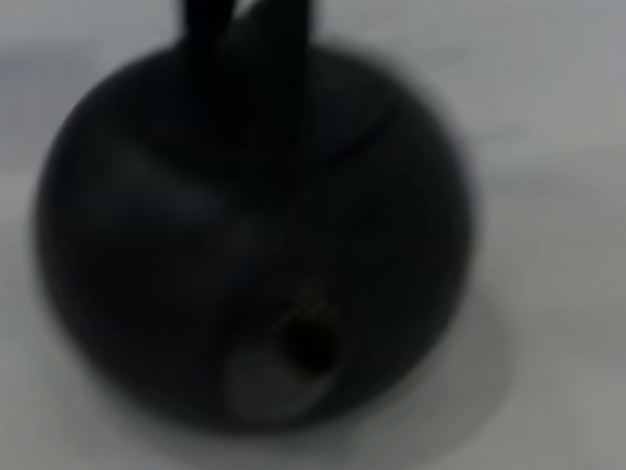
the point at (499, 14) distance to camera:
546 millimeters
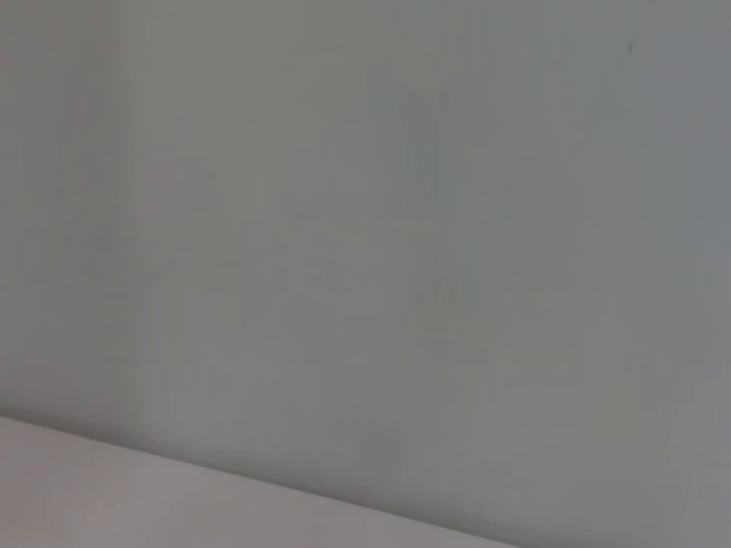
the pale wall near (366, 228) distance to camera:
332 millimeters
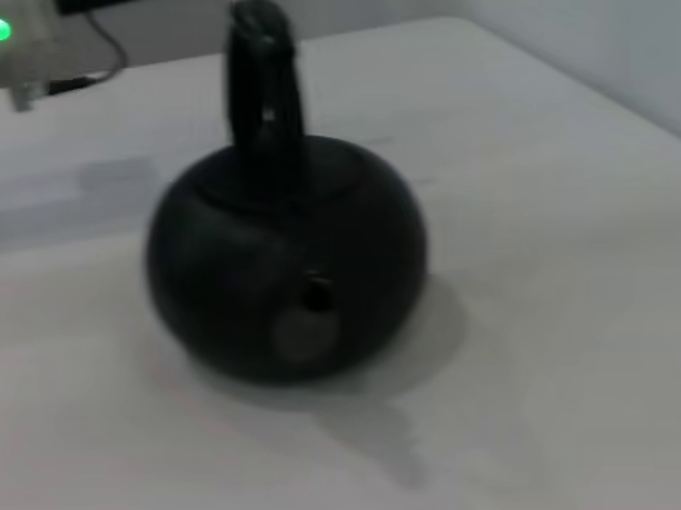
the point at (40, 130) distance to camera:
671 millimeters
